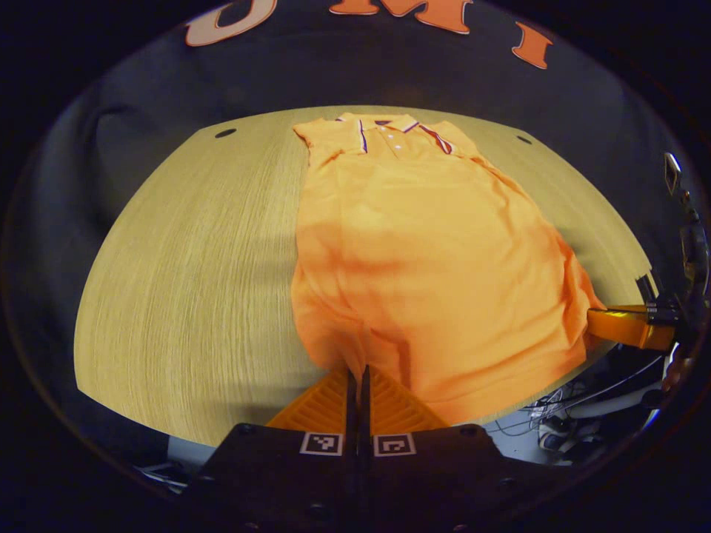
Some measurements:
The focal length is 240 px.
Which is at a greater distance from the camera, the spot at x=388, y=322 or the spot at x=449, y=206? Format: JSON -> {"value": "spot at x=449, y=206"}
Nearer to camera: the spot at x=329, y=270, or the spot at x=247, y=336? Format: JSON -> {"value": "spot at x=247, y=336"}
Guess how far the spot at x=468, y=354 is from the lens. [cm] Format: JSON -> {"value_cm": 16.1}
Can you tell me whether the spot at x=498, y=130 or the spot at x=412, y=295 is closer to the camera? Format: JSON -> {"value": "spot at x=412, y=295"}
